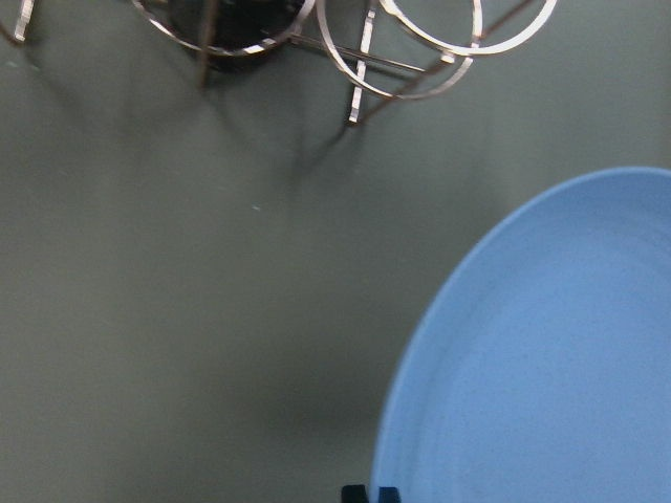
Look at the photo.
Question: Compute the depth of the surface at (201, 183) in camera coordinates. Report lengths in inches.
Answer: Roughly 10.7 inches.

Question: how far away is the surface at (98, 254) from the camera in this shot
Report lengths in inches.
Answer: Close to 10.2 inches.

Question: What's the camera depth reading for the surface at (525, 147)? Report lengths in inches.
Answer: It's roughly 13.2 inches from the lens.

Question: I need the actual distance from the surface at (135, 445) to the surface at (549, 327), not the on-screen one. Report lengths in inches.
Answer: About 8.6 inches apart.

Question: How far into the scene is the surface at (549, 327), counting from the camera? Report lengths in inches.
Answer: Estimated at 7.6 inches.

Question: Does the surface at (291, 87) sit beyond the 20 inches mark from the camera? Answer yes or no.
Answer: No

